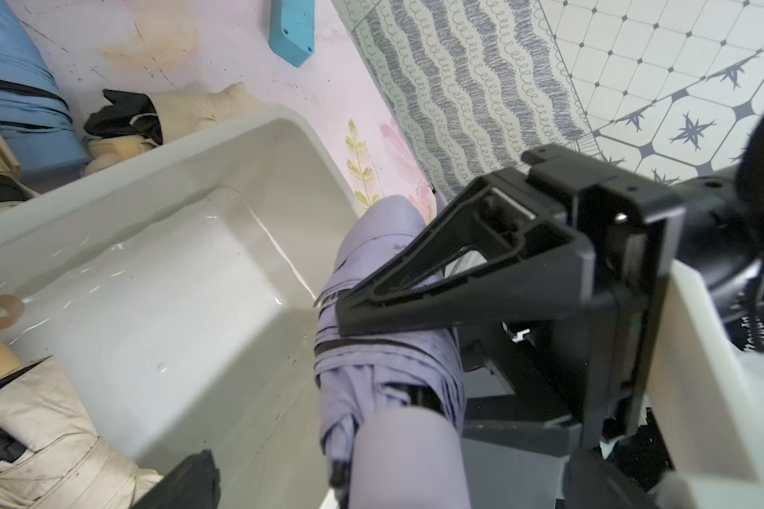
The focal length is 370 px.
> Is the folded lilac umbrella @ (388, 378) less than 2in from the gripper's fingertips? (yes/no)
yes
